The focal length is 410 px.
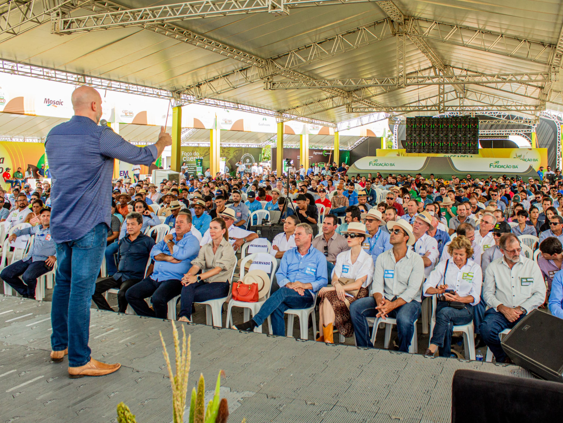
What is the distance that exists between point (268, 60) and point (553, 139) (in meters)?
23.1

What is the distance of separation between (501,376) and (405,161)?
1879 centimetres

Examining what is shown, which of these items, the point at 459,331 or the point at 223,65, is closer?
the point at 459,331

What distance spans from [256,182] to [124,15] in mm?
5927

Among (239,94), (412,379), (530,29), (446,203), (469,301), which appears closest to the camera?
(412,379)

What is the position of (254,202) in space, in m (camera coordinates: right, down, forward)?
(-0.54, -0.18, 8.23)

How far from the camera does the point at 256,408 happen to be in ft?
6.11

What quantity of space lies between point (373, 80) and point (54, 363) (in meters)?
18.9

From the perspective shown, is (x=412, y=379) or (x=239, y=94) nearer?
(x=412, y=379)

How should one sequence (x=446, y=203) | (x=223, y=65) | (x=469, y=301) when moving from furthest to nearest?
(x=223, y=65) > (x=446, y=203) > (x=469, y=301)

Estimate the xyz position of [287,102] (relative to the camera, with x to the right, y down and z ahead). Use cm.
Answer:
(30, -571, 2146)

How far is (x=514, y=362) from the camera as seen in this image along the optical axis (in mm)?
2586

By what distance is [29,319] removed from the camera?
2914mm

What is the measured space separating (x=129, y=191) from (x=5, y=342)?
8339 mm

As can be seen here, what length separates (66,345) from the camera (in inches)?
90.7

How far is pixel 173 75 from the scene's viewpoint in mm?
14490

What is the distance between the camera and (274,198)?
825 centimetres

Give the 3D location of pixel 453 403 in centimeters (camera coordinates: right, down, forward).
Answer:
(53, 58, 123)

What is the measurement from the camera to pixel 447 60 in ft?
57.1

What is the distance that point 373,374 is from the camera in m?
2.15

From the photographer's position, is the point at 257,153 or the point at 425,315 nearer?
the point at 425,315

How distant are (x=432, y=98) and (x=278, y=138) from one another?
10.9 m

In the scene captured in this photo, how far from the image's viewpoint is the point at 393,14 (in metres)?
11.6
